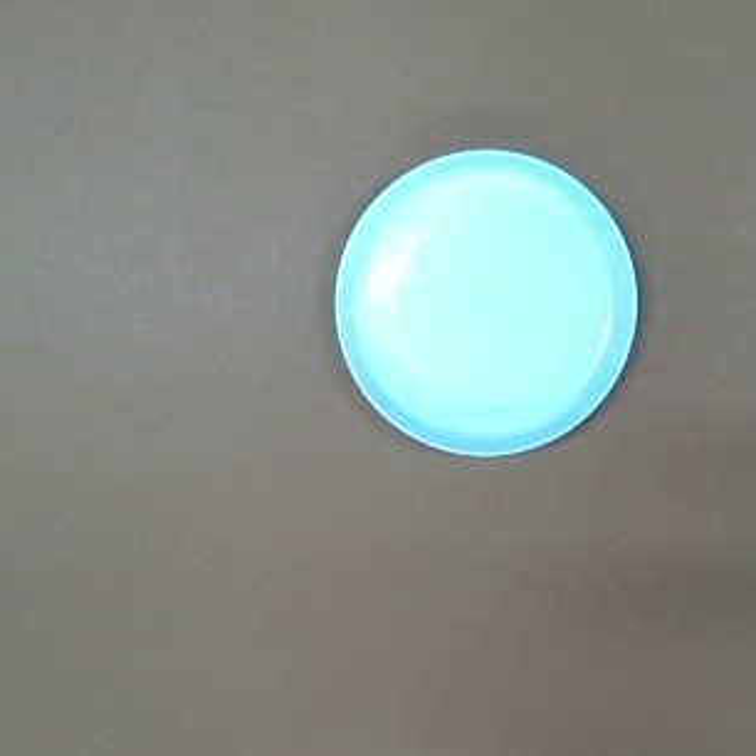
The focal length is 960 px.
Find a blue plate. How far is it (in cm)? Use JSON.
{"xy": [487, 297], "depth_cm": 59.9}
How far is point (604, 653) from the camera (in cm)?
63.9
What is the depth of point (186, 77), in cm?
59.0
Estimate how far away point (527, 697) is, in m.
0.646
